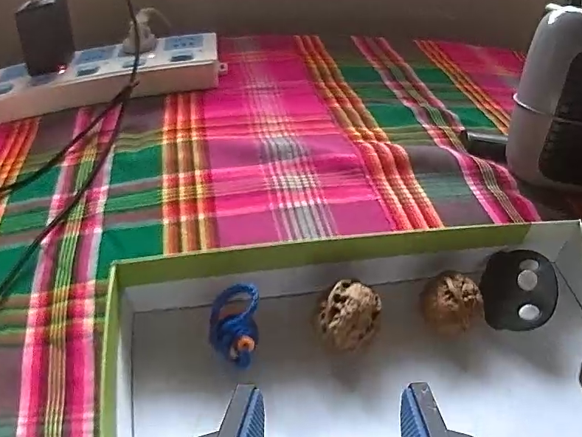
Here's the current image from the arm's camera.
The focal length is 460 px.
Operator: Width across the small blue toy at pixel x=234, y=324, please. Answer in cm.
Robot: 2.0 centimetres
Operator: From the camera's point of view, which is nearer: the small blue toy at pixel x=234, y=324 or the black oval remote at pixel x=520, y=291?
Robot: the small blue toy
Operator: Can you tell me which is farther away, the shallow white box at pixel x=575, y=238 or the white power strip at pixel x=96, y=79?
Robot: the white power strip
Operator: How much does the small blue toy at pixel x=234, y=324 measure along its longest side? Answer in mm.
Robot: 33 millimetres
